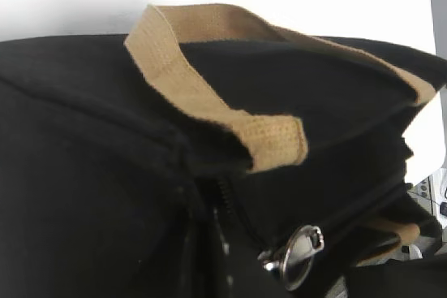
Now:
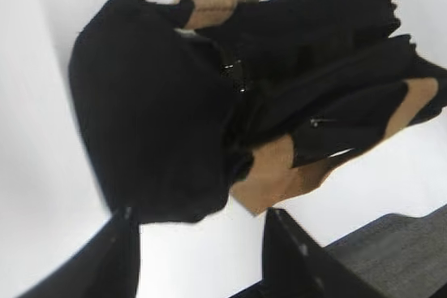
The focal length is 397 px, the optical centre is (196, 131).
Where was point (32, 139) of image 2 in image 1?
out of view
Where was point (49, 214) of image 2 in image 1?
out of view
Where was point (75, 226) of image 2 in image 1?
out of view
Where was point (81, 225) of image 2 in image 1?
out of view
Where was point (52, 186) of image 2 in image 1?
out of view
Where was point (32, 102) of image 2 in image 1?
out of view
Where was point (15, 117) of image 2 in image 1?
out of view
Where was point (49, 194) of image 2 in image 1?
out of view
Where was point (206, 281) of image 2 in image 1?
out of view
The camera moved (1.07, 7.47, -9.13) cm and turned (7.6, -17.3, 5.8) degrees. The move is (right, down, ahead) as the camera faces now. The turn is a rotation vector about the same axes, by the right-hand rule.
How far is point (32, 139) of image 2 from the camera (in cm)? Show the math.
In image 1: out of view, so can't triangulate
Estimated depth ≈ 35.2 cm
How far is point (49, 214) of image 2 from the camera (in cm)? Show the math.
In image 1: out of view, so can't triangulate
Estimated depth ≈ 34.8 cm
